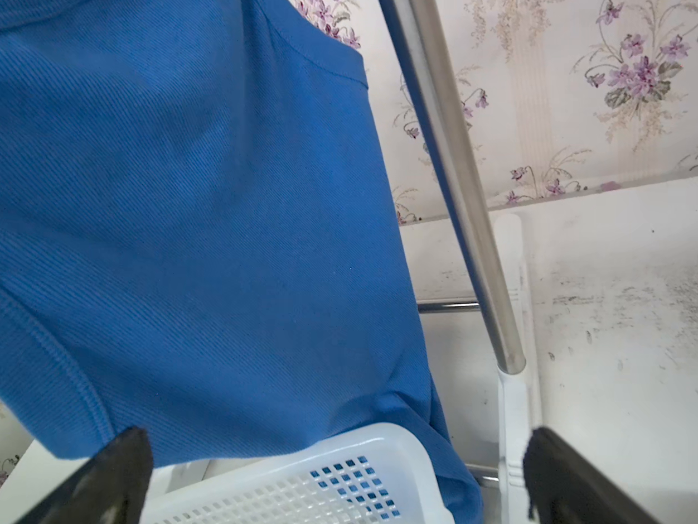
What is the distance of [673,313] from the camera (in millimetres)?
368

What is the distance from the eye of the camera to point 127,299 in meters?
0.165

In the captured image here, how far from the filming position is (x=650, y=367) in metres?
0.349

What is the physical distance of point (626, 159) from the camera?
1.617 ft

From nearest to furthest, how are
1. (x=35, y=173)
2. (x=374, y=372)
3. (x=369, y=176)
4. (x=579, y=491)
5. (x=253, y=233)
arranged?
(x=579, y=491) < (x=35, y=173) < (x=253, y=233) < (x=369, y=176) < (x=374, y=372)

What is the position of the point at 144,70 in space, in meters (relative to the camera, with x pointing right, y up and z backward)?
(-0.100, 0.087, -0.173)

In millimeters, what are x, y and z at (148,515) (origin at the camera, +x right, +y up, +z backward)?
(-173, -201, -328)

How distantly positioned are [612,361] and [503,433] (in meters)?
0.129

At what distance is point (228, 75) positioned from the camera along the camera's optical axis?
20.6 cm

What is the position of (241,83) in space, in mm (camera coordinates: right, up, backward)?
(-65, 100, -217)

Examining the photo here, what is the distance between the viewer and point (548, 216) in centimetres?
49.7

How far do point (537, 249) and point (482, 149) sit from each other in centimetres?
15.0

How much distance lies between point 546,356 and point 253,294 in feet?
1.001

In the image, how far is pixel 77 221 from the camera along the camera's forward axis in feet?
0.529

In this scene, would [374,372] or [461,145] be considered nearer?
[461,145]

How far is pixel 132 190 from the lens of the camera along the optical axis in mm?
178

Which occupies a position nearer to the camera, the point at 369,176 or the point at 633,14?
the point at 369,176

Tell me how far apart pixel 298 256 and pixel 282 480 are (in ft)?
0.588

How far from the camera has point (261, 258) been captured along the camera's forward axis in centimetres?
24.1

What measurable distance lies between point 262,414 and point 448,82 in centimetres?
20.4

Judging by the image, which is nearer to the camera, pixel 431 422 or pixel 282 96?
pixel 282 96

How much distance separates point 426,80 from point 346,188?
11.3 centimetres

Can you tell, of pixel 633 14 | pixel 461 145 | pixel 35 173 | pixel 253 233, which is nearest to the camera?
pixel 35 173
